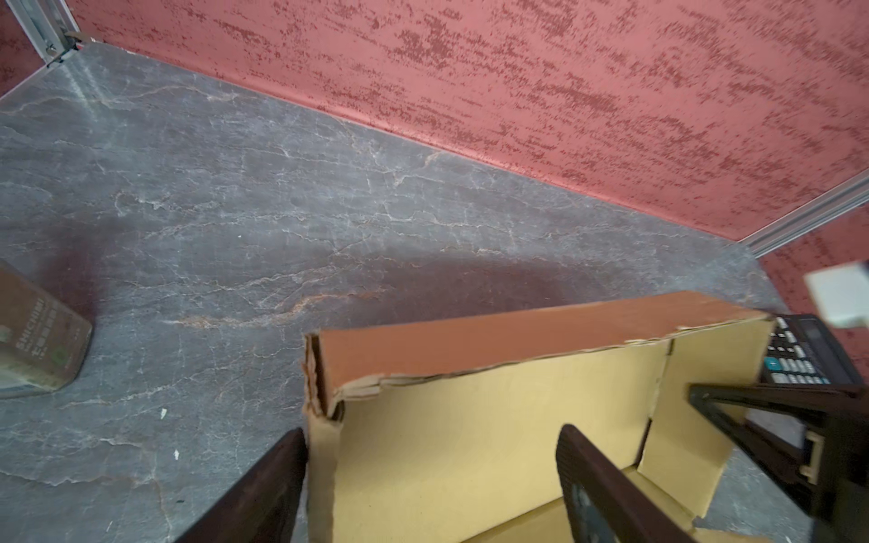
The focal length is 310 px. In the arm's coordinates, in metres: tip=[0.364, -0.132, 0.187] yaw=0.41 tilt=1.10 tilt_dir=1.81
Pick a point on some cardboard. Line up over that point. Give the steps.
Cardboard: pixel (405, 478)
Spot straight below the gripper: (381, 466)
Error right in the image ≈ 0.015 m
Error up in the image ≈ -0.005 m
Image right, in the arm's axes = (cos(yaw), sin(yaw)) = (cos(0.41), sin(0.41)) = (0.917, 0.399)
Image up, in the arm's axes = (-sin(yaw), cos(yaw)) = (-0.399, 0.917)
Move = error right * image right + error up * image up = 0.015 * (0.917, 0.399) + (-0.005) * (-0.399, 0.917) = (0.016, 0.001) m
Target = tip + move = (0.364, -0.132) + (0.016, 0.001) = (0.380, -0.131) m
Distance to move = sqrt(0.016^2 + 0.001^2) = 0.016 m
Lined up before moving (within 0.02 m)? 0.016 < 0.02, so yes
